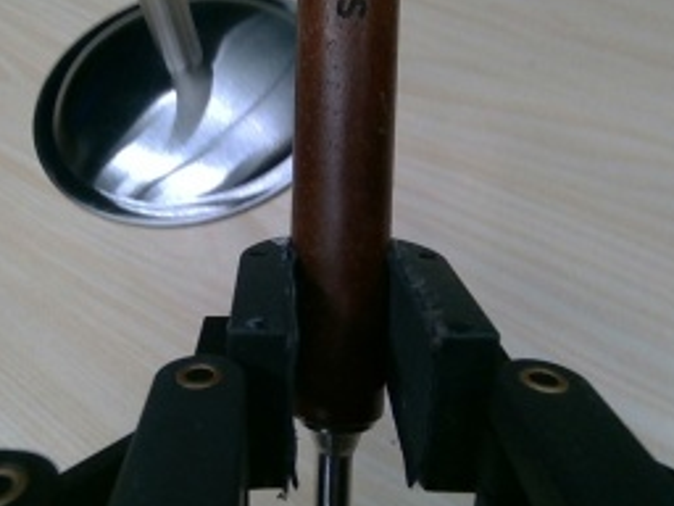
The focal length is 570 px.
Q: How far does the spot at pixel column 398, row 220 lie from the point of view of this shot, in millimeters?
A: Looks like 222 millimeters.
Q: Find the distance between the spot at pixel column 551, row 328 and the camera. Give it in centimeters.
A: It's roughly 20 centimeters from the lens.
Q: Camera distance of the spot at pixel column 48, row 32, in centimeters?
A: 28 centimeters from the camera.
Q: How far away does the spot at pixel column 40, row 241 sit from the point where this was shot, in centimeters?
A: About 22 centimeters.
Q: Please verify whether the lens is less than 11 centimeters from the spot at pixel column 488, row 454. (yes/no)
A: yes
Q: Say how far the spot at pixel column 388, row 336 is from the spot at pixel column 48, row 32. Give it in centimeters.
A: Just about 28 centimeters.
